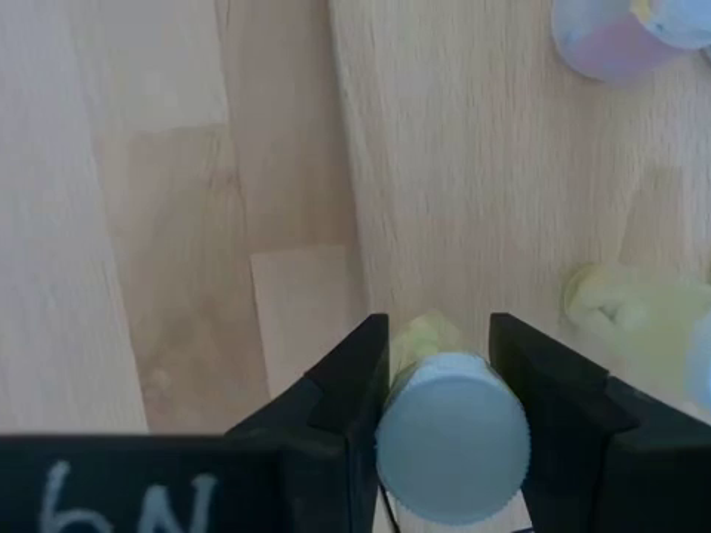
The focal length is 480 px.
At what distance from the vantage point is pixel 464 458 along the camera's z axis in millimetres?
75

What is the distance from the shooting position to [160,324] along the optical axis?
183mm

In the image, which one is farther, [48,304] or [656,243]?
[48,304]

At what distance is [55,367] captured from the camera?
182 mm

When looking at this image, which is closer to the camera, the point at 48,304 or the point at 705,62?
the point at 705,62

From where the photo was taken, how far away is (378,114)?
135 millimetres

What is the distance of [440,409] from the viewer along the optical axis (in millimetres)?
75

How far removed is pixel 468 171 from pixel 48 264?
0.494 ft

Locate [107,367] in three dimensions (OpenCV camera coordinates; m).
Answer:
(-0.092, 0.038, 0.184)

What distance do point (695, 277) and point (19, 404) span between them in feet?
0.790

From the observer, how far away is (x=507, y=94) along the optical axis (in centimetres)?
13.6

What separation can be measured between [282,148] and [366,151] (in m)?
0.052

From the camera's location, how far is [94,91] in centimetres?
16.9

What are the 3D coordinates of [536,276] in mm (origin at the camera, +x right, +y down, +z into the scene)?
(56, 3, 143)

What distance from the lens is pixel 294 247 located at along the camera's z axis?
0.183 meters

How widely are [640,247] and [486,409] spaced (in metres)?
0.102

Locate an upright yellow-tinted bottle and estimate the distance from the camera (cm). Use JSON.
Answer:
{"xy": [452, 431], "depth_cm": 7.5}

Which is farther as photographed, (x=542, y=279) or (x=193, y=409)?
(x=193, y=409)
